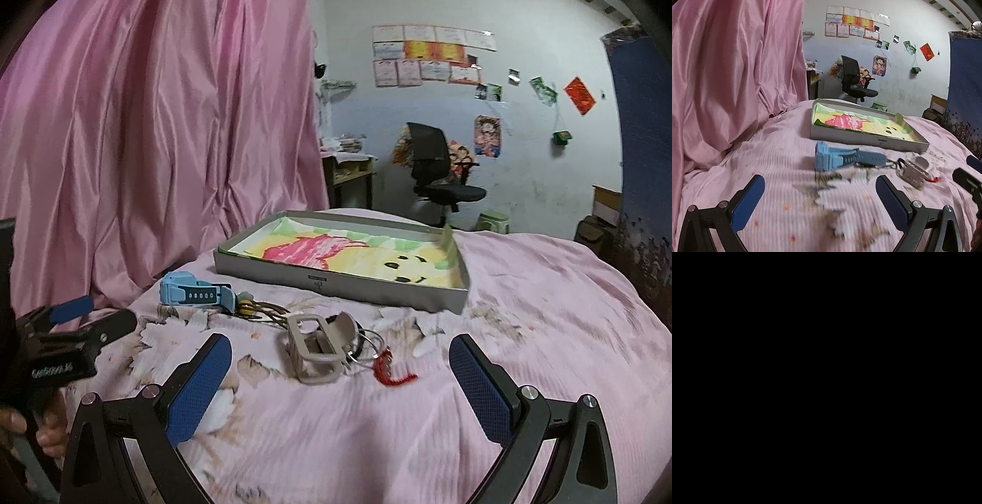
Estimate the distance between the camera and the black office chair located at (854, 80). 1.863 metres
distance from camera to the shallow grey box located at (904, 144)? 0.295 metres
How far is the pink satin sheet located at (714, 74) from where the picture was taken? 0.298 metres
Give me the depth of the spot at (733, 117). 0.349 metres
